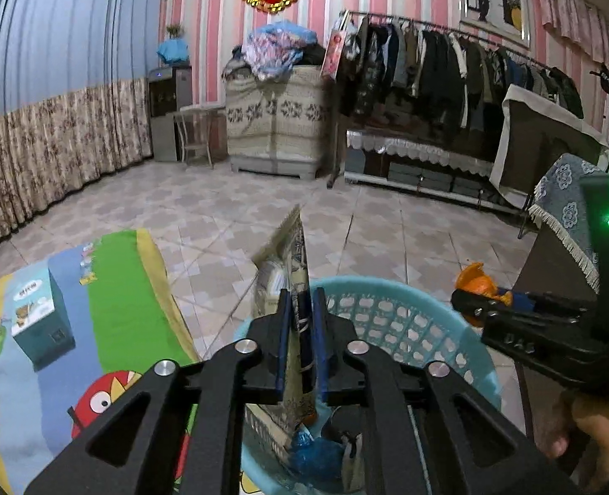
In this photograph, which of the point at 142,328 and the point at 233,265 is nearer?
the point at 142,328

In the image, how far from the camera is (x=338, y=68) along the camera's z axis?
138.0 centimetres

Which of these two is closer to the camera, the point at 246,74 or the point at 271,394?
the point at 271,394

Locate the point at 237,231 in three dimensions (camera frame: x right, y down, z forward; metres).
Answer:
(-0.330, -0.076, 1.271)

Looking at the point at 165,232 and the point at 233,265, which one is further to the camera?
the point at 165,232

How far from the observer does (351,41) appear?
127.6cm

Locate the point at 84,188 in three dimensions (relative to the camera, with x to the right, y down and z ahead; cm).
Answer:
(-206.8, -51.7, 176.5)

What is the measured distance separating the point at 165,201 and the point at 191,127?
1.060m

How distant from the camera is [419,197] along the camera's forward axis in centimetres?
178.5

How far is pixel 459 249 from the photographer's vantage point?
1224 millimetres

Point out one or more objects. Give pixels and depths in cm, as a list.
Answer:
- flat wrapper (291, 268): 12.6 cm

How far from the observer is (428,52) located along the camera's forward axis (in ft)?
3.790

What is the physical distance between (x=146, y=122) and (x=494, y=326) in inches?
119.08

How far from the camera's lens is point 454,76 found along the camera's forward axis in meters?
1.164

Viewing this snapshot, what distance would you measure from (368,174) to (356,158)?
149mm

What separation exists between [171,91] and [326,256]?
220.7 centimetres

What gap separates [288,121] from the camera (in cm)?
168.7

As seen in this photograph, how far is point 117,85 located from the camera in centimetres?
165.6
